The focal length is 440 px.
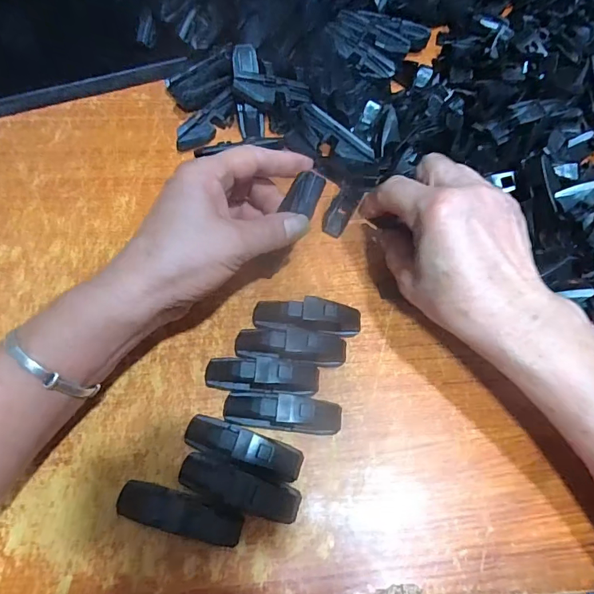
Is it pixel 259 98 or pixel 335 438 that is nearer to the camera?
pixel 335 438

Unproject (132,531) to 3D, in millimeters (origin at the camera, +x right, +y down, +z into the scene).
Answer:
(-98, 139, 260)

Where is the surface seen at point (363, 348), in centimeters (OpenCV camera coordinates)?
(4.7, 3.6, 31.3)

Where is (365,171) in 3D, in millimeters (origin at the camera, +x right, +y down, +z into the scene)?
(56, -102, 358)

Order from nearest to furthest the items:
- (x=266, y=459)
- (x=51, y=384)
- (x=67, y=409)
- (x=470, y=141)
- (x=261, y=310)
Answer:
(x=51, y=384), (x=67, y=409), (x=266, y=459), (x=261, y=310), (x=470, y=141)

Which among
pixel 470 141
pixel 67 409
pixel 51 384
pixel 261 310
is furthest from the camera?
pixel 470 141

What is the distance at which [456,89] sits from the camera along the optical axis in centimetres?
38.5

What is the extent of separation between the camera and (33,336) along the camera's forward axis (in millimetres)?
217

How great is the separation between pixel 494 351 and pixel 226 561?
195mm

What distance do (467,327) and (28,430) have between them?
0.234 m

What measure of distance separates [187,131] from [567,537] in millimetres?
396

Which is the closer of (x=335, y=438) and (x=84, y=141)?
(x=335, y=438)

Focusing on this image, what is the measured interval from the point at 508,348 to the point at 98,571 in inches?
10.31

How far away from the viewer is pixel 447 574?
260 mm

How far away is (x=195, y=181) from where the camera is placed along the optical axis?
25.6 cm

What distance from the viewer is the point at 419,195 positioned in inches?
9.90

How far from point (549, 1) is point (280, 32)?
282mm

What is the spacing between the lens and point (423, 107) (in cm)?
37.4

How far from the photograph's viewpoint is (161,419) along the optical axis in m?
0.288

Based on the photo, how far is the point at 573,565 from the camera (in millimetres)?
263

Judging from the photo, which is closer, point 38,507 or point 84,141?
point 38,507

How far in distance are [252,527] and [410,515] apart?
9.7 centimetres

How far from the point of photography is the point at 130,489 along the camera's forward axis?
0.859 ft
